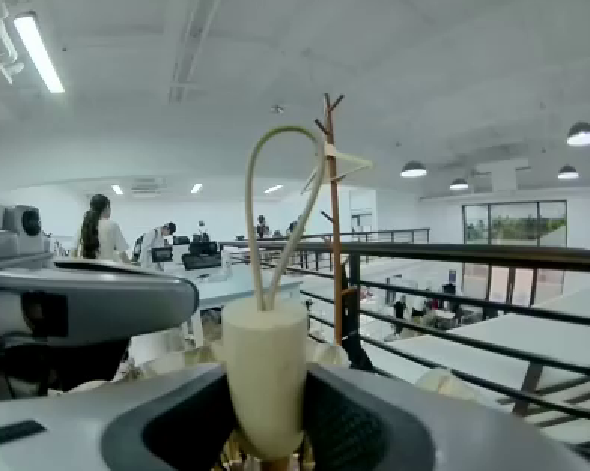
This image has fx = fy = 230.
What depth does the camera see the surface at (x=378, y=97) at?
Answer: ~3627 mm
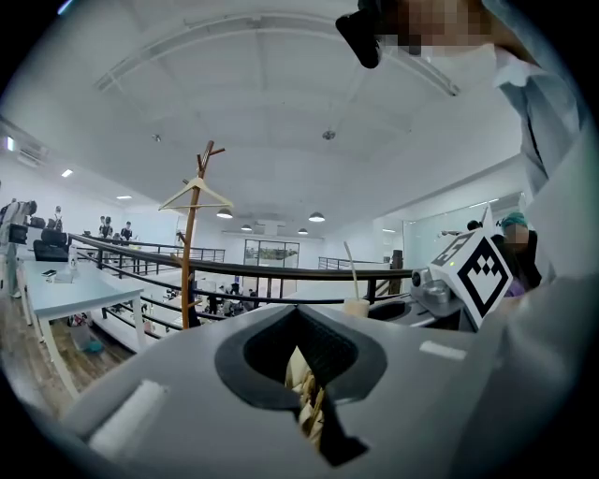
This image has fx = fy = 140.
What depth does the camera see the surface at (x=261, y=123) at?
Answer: ~2388 mm
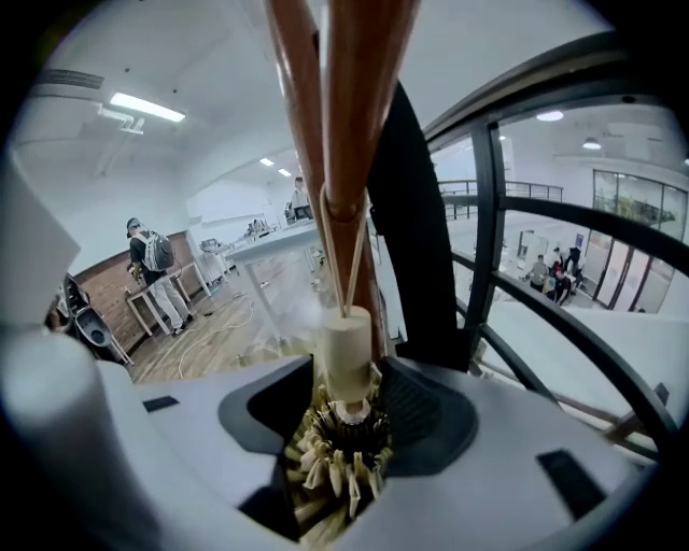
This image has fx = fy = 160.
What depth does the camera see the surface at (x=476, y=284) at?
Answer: ~378 mm
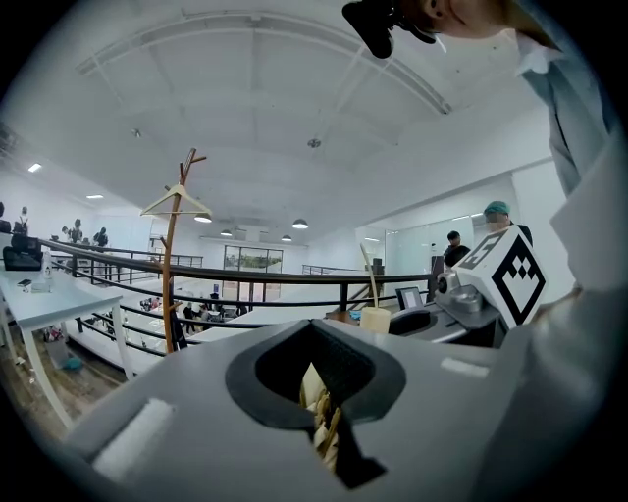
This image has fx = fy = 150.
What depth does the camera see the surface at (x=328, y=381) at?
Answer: ~75 mm
